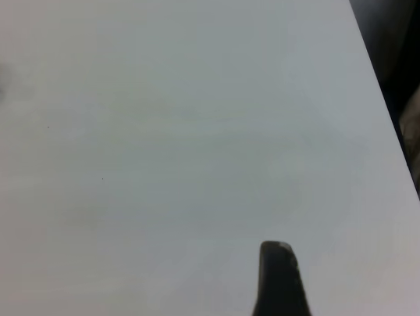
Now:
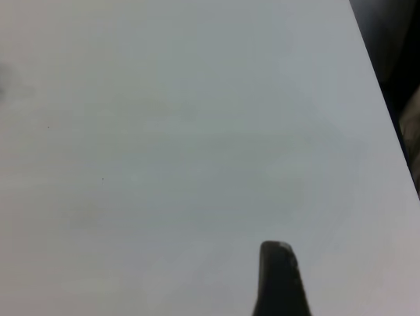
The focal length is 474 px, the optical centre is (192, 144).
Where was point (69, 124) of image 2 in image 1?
[68, 124]
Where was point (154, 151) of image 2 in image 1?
[154, 151]
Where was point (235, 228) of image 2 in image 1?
[235, 227]
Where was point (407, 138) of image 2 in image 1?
[407, 137]
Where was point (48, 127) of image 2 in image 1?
[48, 126]
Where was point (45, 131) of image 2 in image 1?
[45, 130]
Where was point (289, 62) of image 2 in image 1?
[288, 62]
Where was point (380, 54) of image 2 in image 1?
[380, 54]
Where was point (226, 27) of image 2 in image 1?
[226, 27]
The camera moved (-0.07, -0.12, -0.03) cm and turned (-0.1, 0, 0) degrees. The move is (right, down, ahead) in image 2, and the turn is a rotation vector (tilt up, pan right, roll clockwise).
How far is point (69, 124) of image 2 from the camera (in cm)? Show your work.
Match in image 1: (68, 124)
Lens distortion: small
Corrected for the turn = (68, 124) rotated by (0.1, 0, 0) degrees = (68, 123)
Shift in x = 68 − 69 = -1 px, too small to triangulate
Depth by eye ≈ 56.0 cm
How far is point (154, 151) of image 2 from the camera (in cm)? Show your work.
Match in image 1: (154, 151)
Lens distortion: small
Corrected for the turn = (154, 151) rotated by (0.1, 0, 0) degrees = (154, 150)
Shift in y = 150 − 151 = -1 px, too small to triangulate
Depth by eye ≈ 53.9 cm
